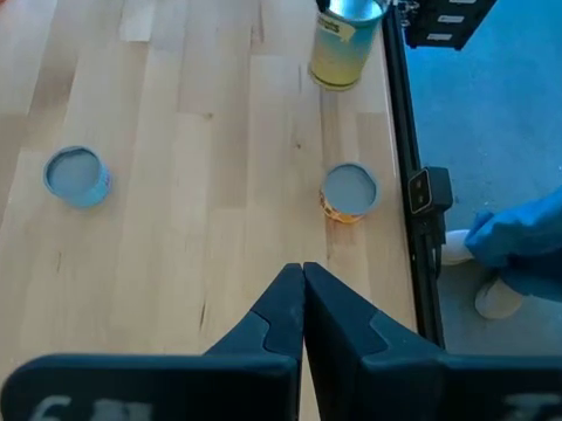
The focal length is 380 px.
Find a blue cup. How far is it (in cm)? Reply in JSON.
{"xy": [76, 173], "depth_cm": 43.3}
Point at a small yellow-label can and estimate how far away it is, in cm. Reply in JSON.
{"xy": [349, 21], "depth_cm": 39.3}
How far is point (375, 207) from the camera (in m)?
0.461
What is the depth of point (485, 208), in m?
1.349
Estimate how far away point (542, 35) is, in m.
1.627
